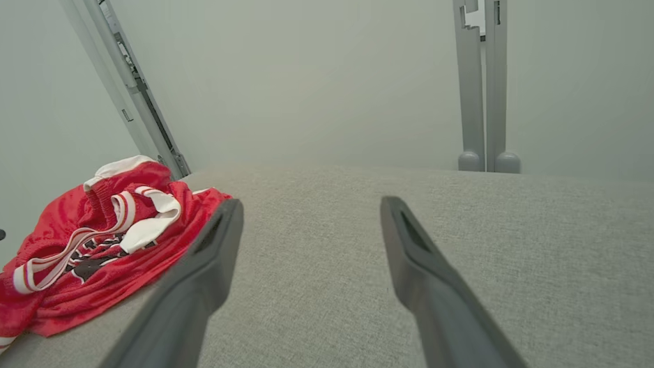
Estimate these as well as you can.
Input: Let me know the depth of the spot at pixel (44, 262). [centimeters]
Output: 33.4 cm
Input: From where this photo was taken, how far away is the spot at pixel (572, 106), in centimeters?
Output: 56.6 cm
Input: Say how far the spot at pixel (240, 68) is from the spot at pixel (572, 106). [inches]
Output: 27.9 in
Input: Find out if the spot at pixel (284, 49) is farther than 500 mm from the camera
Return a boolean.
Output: true
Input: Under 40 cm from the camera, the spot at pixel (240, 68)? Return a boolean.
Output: false
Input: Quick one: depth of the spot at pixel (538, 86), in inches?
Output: 22.6 in
